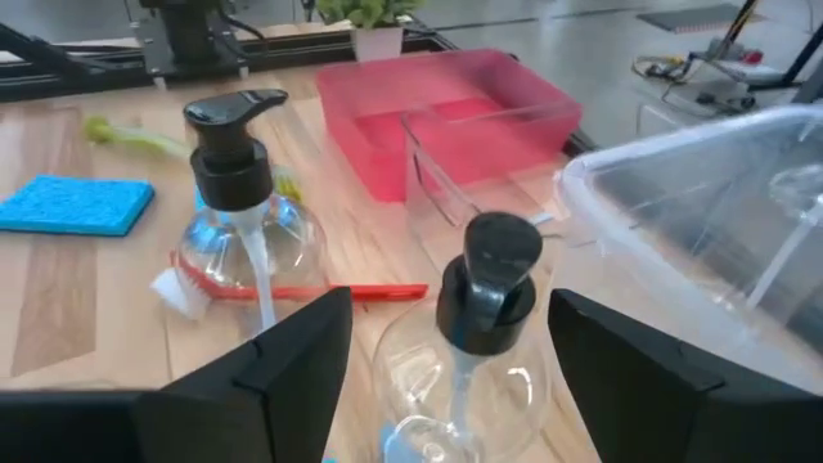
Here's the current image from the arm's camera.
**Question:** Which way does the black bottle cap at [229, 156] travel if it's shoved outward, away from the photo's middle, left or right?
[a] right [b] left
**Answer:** [b] left

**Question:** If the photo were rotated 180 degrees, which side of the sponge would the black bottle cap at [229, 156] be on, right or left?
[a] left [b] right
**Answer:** [a] left

